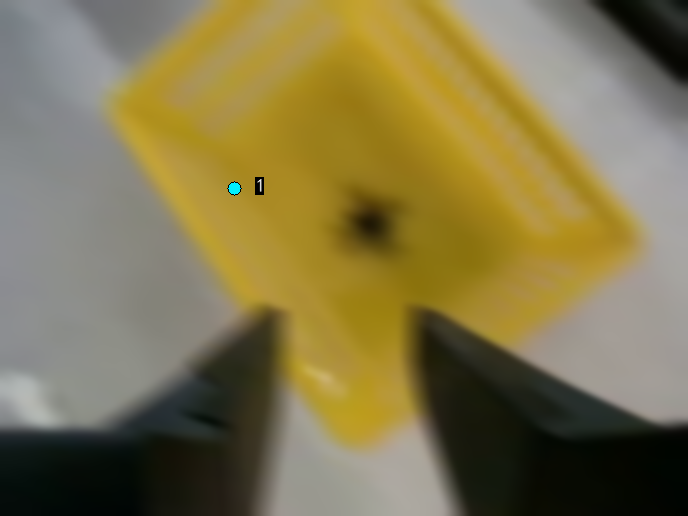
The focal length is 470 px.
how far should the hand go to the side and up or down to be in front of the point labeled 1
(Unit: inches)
left: 1.8, then up: 0.4
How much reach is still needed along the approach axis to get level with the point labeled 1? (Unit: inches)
4.4
